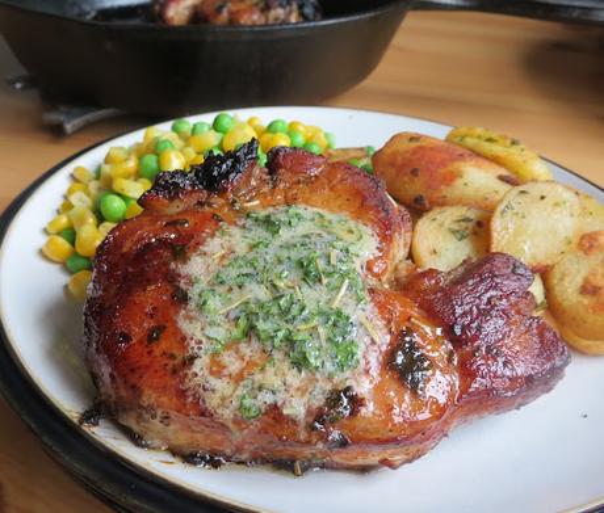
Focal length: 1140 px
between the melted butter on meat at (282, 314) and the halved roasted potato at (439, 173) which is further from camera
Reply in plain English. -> My answer is the halved roasted potato.
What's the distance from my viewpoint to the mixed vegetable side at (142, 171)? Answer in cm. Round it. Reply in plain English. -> 44 centimetres, roughly.
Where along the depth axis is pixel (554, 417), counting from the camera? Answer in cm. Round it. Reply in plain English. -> I'd estimate 34 centimetres.
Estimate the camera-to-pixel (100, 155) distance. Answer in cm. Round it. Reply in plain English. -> 45 centimetres or so.
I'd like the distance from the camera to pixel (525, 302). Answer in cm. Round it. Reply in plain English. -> Somewhere near 33 centimetres.
